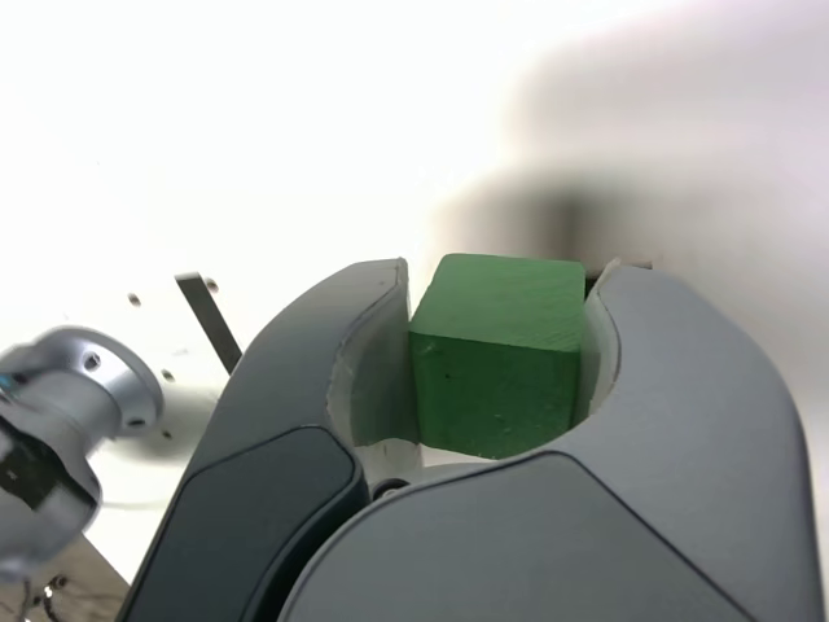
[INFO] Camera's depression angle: 56 degrees
